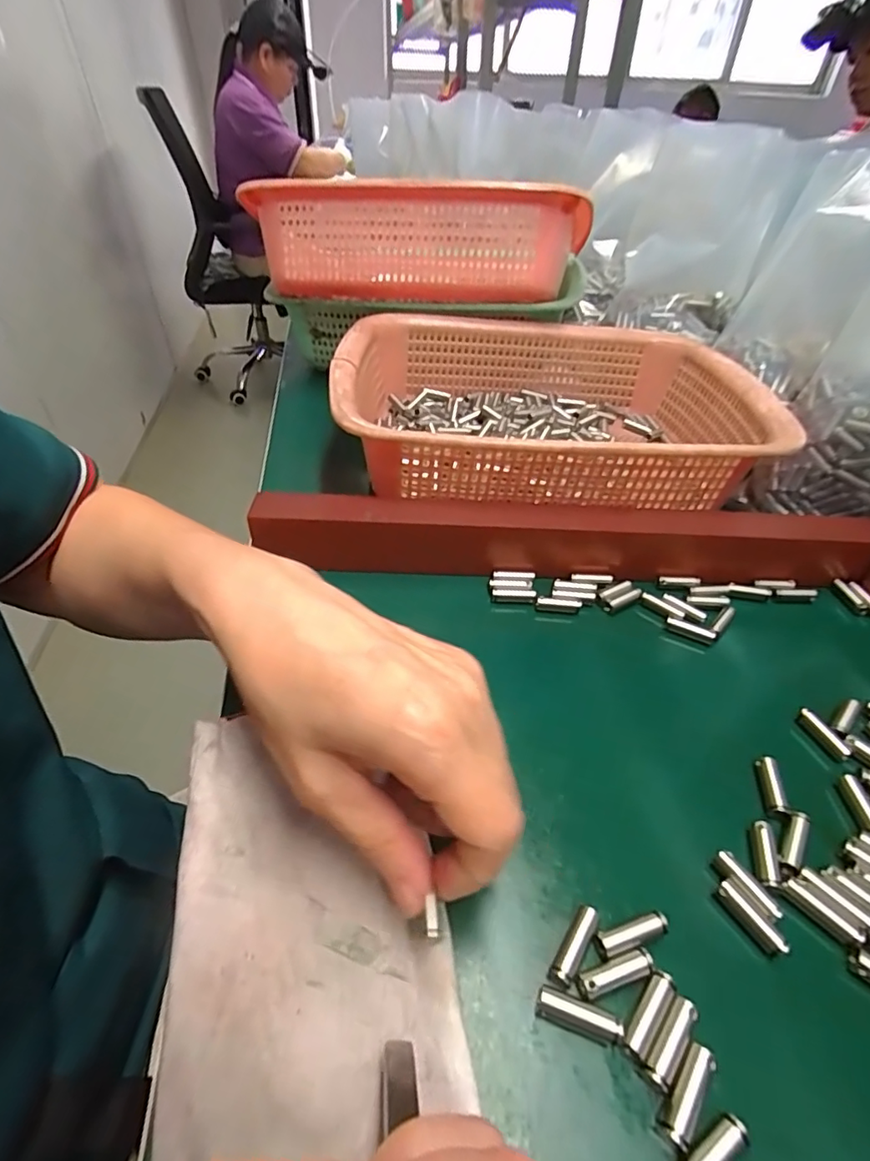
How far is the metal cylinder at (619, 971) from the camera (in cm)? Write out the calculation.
Endpoints: (578, 991), (653, 959)
Actual span: about 2.6 cm
Apparent span = sqrt((653 - 578)^2 + (991 - 959)^2) = 82 px
Focal length: about 530 px
Distance = focal length * actual span / apparent span = 530 * 2.6 / 82 = 16.8 cm
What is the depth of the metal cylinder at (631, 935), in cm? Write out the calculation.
Endpoints: (596, 948), (668, 921)
Actual span: about 2.6 cm
Apparent span = sqrt((668 - 596)^2 + (948 - 921)^2) = 77 px
Distance = focal length * actual span / apparent span = 530 * 2.6 / 77 = 17.9 cm
